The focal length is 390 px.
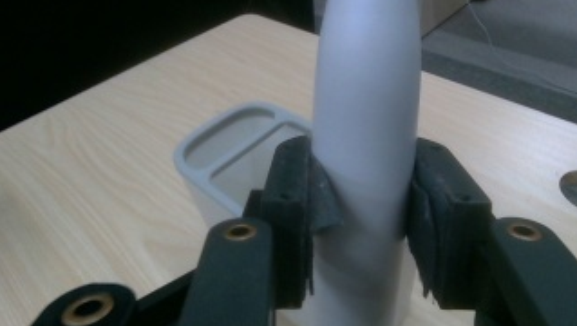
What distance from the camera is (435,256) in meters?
0.076

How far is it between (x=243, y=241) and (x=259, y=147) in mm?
186

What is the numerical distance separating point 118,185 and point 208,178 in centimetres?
21.2

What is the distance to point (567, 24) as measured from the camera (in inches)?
67.12

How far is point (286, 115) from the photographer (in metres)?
0.259

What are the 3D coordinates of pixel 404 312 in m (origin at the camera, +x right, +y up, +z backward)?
(0.076, -0.097, -0.256)

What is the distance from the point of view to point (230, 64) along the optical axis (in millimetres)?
540

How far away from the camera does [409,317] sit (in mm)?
266

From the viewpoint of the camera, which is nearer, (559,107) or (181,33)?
(181,33)

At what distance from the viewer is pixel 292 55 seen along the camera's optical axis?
1.768 ft

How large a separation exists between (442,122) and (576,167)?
12.7cm

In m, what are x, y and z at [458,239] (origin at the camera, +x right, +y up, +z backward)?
(0.032, -0.014, -0.072)

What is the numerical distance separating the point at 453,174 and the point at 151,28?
1082mm

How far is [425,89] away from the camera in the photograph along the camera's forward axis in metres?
0.442

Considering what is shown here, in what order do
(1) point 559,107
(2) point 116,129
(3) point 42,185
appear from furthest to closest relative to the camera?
(1) point 559,107
(2) point 116,129
(3) point 42,185

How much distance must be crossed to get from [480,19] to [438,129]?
5.806 feet

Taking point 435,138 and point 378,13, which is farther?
point 435,138

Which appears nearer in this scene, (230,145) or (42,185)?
(230,145)

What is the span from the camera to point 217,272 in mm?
62

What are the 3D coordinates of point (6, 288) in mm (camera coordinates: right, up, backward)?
(-221, -98, -334)

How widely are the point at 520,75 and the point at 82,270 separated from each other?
1643 millimetres

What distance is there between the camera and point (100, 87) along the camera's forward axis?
21.11 inches

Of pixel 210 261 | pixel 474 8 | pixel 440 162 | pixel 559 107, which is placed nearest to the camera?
pixel 210 261
